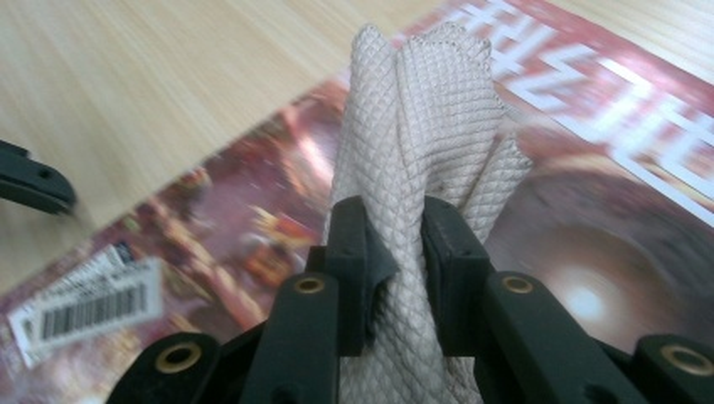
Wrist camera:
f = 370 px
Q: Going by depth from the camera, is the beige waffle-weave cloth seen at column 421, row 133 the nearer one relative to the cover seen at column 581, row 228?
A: Yes
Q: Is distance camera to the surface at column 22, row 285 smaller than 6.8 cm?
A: No
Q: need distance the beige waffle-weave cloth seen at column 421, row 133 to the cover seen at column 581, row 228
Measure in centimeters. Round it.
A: 6 cm
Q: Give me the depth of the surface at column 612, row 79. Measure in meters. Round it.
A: 0.14 m
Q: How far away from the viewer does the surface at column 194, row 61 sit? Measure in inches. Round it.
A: 7 in
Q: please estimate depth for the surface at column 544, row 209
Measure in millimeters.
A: 116 mm
